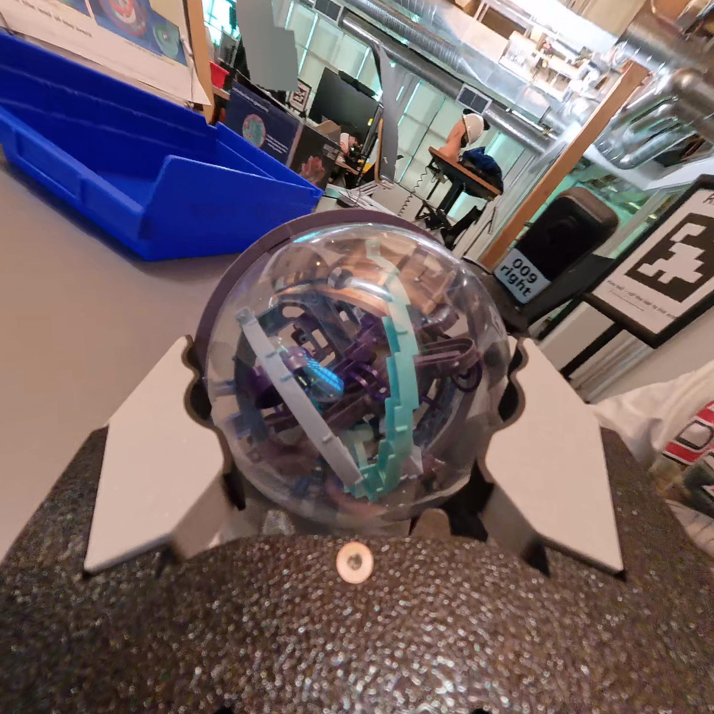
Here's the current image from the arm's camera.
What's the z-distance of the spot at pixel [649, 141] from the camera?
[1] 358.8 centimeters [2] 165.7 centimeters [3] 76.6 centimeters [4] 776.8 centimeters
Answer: 1
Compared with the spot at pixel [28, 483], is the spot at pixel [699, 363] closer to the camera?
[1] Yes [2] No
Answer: 2
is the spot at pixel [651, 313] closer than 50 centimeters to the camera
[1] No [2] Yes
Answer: 1
